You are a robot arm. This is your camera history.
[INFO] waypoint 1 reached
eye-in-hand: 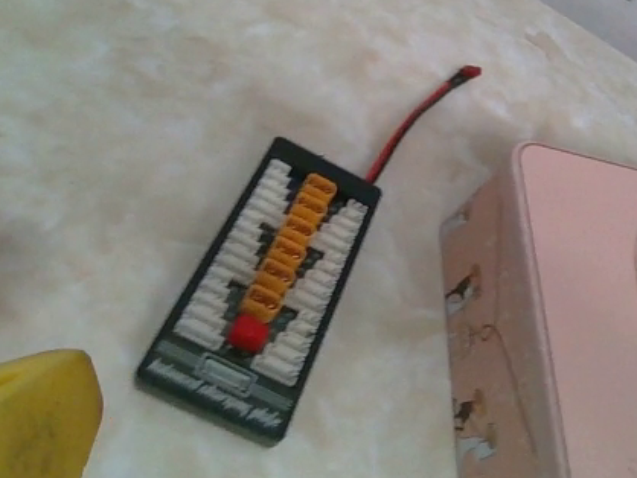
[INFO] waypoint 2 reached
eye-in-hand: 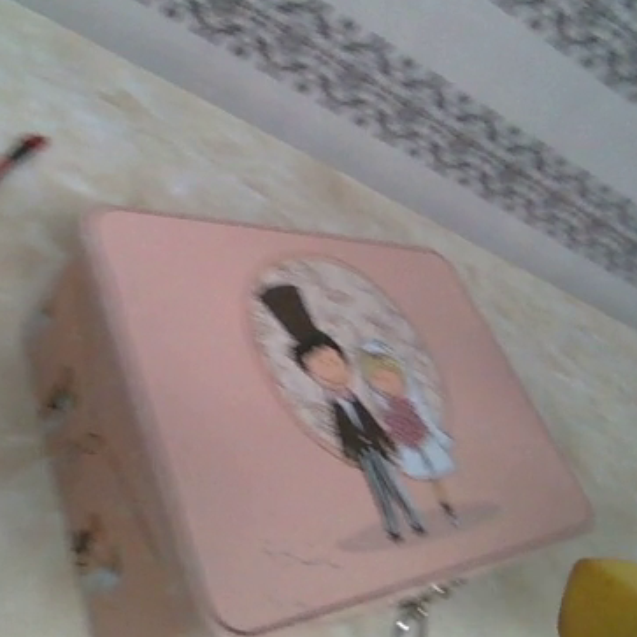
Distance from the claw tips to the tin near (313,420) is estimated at 0.190 m.
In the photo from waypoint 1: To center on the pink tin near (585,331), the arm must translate right.
